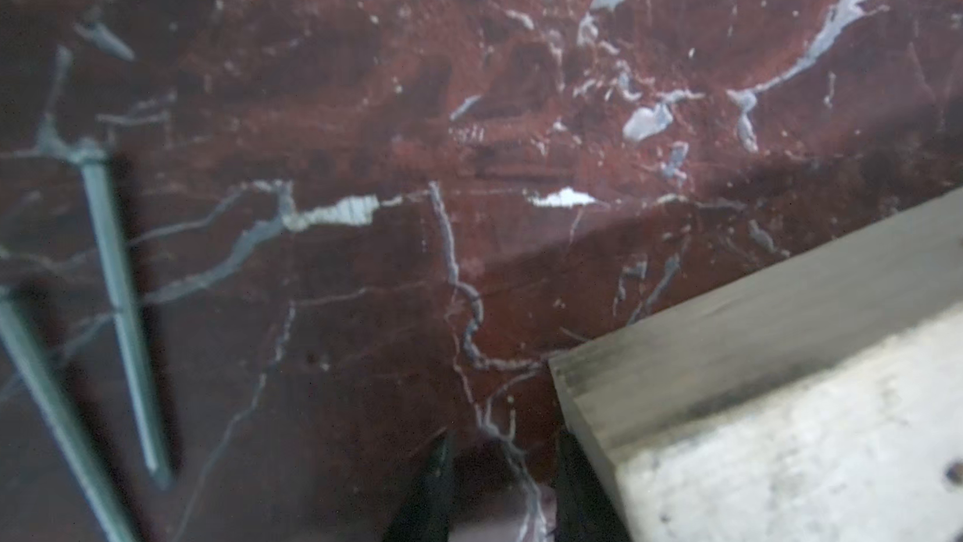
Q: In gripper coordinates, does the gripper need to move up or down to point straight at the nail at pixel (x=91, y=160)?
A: You'd move up.
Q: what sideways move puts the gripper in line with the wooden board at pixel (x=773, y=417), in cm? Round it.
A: 4 cm to the right, roughly.
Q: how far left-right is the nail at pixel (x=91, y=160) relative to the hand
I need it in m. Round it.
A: Around 0.08 m to the left.
